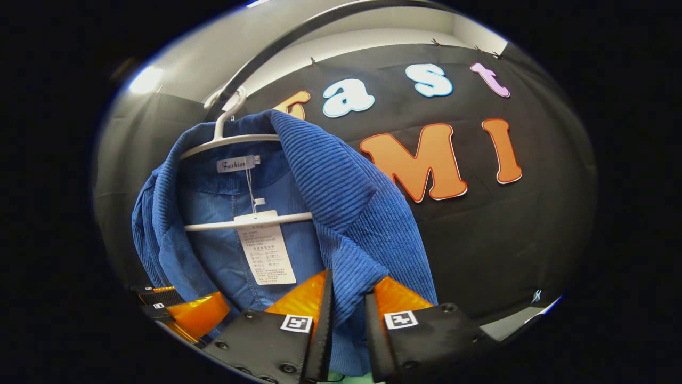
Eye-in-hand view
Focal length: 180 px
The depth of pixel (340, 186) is 0.122 m.
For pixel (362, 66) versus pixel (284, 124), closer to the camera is pixel (284, 124).
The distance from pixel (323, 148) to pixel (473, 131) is 0.718 m.
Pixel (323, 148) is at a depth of 0.128 m.
